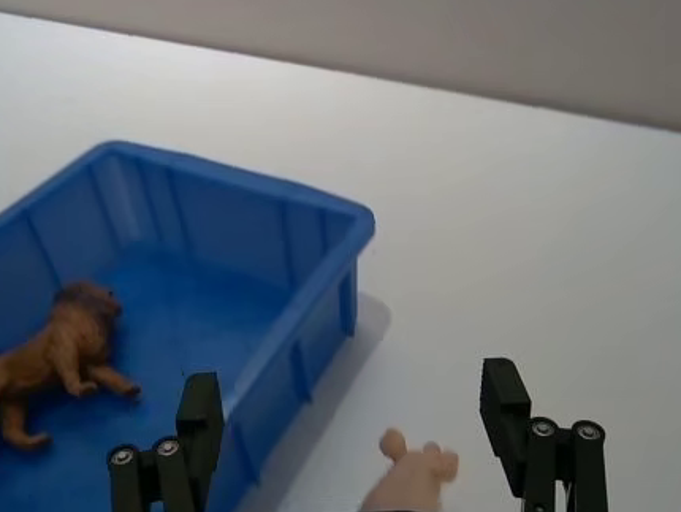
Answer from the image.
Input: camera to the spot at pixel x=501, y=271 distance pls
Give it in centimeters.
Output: About 38 cm
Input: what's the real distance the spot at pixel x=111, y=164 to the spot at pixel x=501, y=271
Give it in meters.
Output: About 0.24 m
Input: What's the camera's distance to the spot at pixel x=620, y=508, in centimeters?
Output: About 27 cm
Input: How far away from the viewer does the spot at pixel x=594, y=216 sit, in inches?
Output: About 16 in
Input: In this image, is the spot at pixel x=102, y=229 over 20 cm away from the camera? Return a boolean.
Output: True
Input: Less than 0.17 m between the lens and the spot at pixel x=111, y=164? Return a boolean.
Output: False
